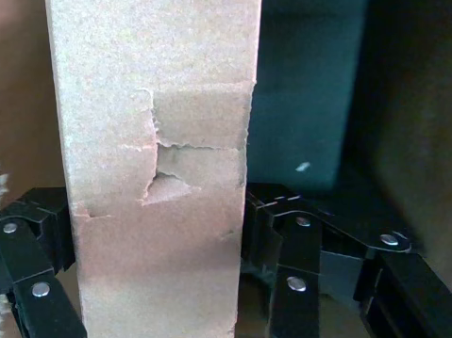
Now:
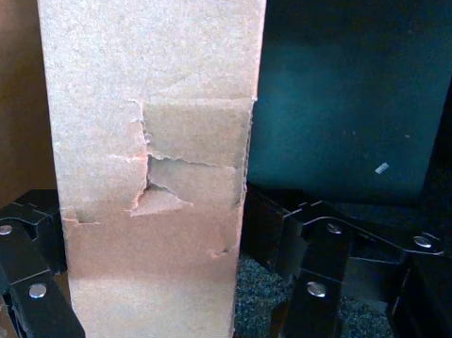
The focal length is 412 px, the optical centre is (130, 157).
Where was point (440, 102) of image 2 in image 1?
[342, 111]
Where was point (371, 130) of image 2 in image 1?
[292, 134]
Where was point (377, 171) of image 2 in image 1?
[299, 170]
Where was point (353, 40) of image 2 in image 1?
[275, 61]
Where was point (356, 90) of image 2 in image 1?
[279, 102]
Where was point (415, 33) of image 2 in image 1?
[321, 57]
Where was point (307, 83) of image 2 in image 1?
hidden
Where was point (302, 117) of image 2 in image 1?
hidden
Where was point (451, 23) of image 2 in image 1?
[346, 50]
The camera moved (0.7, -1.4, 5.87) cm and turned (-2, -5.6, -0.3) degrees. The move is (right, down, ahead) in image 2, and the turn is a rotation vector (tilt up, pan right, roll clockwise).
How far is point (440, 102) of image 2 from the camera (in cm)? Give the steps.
Match in image 1: (342, 111)
Lens distortion: small
Without the rotation = (342, 111) rotated by (2, 5.6, 0.3) degrees = (397, 95)
Parallax in x = 397 − 440 = -43 px
Pixels from centre = 397 − 130 = 267 px
Depth = (focal length × move right − pixels from centre × move ahead) ÷ parallax = (412 × 0.7 − 267 × 5.87) ÷ (-43) = (288.4 − 1567.29) ÷ (-43) = -1278.89 ÷ (-43) = 29.7 cm
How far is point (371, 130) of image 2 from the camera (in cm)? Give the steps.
Match in image 1: (292, 134)
Lens distortion: small
Without the rotation = (292, 134) rotated by (2, 5.6, 0.3) degrees = (341, 119)
Parallax in x = 341 − 371 = -30 px
Pixels from centre = 341 − 130 = 211 px
Depth = (focal length × move right − pixels from centre × move ahead) ÷ parallax = (412 × 0.7 − 211 × 5.87) ÷ (-30) = (288.4 − 1238.57) ÷ (-30) = -950.17 ÷ (-30) = 31.7 cm
